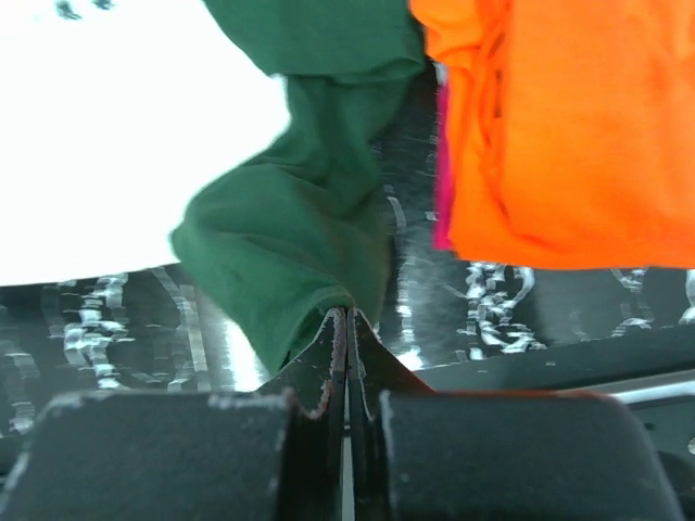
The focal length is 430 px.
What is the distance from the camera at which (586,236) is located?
0.825 ft

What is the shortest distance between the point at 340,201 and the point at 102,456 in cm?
29.2

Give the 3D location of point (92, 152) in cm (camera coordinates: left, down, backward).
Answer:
(21.4, -9.3, -34.7)

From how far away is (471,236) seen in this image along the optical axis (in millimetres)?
287

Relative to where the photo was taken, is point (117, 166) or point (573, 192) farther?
point (117, 166)

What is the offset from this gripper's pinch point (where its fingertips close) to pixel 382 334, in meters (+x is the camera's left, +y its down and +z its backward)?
(-0.026, 0.036, -0.190)

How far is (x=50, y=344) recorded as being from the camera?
0.357 m

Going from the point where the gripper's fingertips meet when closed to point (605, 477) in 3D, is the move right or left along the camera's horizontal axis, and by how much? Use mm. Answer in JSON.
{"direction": "right", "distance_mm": 20}

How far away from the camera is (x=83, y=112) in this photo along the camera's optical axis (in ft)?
1.141

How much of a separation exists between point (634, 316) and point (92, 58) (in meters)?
0.482

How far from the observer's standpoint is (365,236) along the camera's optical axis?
0.313 meters

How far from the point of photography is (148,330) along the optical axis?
1.152 ft

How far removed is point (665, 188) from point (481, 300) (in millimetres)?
143

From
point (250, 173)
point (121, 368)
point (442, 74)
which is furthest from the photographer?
point (121, 368)

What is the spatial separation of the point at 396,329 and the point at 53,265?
28.9cm

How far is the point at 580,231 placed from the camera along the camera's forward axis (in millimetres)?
250

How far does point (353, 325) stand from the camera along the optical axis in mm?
126

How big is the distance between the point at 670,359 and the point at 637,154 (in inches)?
7.56

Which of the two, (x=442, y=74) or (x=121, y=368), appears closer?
(x=442, y=74)

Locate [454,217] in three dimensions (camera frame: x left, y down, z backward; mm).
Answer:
(-70, -32, -289)

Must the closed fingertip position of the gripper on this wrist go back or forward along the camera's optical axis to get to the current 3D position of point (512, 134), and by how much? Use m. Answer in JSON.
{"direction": "forward", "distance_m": 0.088}

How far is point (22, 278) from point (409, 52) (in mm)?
360

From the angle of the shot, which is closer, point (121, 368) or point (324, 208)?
point (324, 208)

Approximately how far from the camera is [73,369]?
0.356 meters

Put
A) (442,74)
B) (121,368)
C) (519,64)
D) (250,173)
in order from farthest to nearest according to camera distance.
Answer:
(121,368), (442,74), (250,173), (519,64)

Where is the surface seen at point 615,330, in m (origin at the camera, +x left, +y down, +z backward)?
(-0.205, 0.051, -0.328)

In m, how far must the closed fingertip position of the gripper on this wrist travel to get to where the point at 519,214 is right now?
0.157
